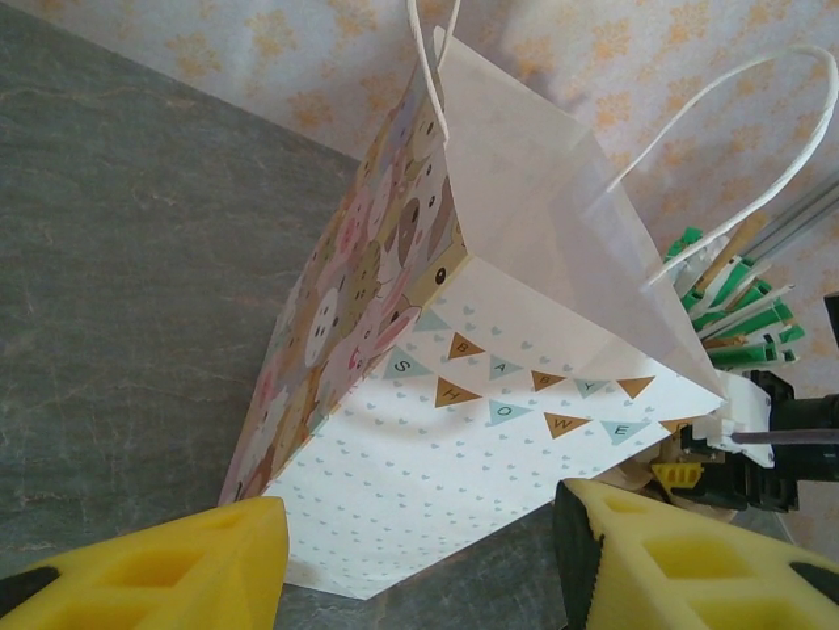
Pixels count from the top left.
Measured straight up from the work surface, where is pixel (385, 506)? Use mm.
Its height is 132 mm.

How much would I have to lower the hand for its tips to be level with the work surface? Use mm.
The drop is 261 mm.

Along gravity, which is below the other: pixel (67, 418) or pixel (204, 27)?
Pixel (67, 418) is lower.

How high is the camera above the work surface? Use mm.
It's 339 mm up.

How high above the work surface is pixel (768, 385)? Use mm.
Its height is 206 mm.

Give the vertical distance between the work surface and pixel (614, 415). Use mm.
Its height is 241 mm.

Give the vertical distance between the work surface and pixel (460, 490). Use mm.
Its height is 164 mm.

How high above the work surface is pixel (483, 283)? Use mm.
Its height is 265 mm.

